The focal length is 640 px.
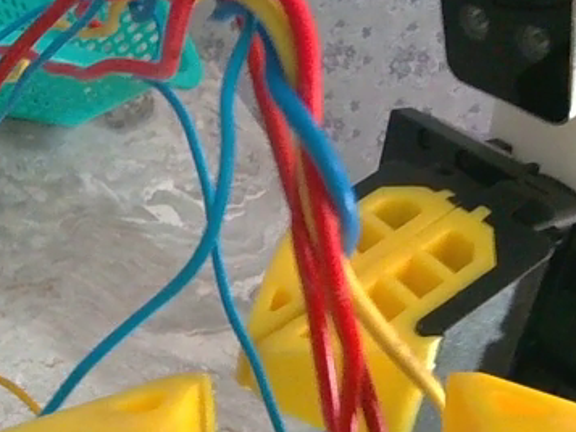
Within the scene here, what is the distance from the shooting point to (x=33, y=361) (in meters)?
0.367

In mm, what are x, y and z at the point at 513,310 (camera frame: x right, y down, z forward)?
(52, 22, 145)

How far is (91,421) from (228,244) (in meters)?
0.481

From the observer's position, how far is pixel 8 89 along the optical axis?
40.1 centimetres

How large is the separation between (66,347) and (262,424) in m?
0.158

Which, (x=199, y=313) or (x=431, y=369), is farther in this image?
(x=199, y=313)

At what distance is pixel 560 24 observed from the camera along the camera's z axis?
13.1cm

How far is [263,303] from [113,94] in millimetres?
336

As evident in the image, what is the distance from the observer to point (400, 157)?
0.194 metres

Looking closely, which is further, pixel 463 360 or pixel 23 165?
pixel 23 165

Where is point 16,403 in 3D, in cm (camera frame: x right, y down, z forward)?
(-14.3, 9.9, 34.8)

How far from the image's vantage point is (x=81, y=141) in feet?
1.611

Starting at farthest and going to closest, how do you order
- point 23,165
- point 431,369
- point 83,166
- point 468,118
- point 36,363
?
1. point 468,118
2. point 83,166
3. point 23,165
4. point 36,363
5. point 431,369

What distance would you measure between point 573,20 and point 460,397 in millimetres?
88

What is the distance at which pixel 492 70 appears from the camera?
15.4 centimetres

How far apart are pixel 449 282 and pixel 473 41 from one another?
0.061m

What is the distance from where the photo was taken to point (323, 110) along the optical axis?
76.2 centimetres

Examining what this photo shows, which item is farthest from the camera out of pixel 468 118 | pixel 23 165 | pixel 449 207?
pixel 468 118

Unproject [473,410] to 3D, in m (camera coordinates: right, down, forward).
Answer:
(0.023, 0.024, 0.078)

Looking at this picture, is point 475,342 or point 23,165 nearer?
point 475,342

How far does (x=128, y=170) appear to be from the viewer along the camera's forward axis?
513 mm

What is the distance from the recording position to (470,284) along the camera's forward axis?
138 mm

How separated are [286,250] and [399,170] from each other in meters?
0.042
